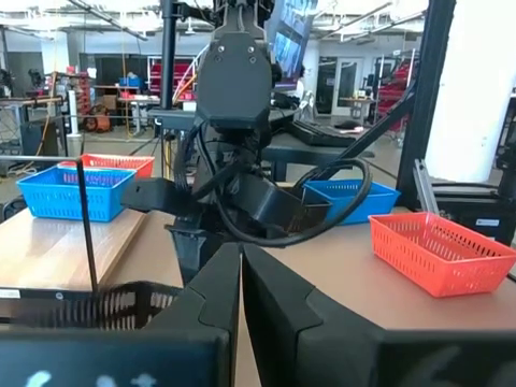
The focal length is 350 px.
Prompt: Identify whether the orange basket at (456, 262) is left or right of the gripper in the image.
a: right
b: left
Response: a: right

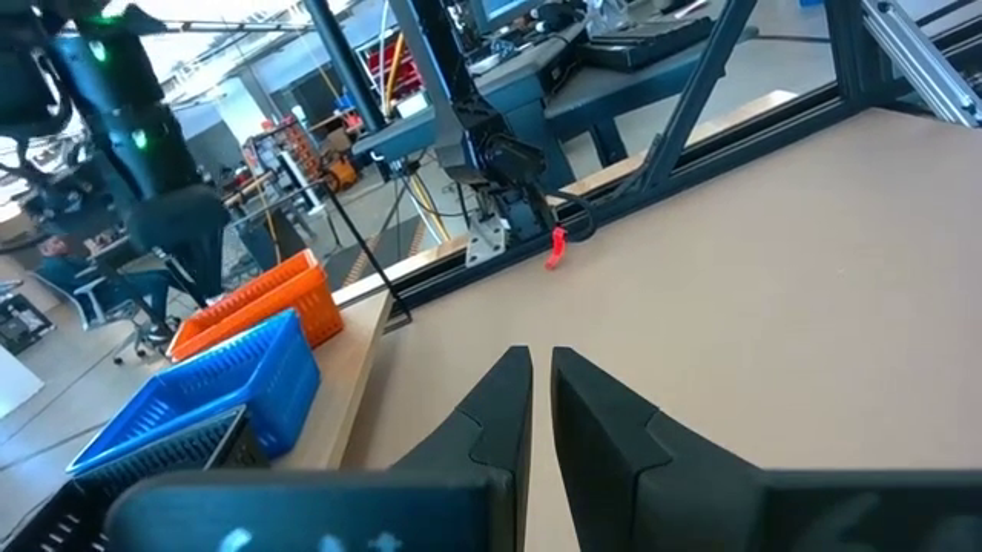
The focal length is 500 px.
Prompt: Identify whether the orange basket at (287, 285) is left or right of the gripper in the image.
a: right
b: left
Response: b: left

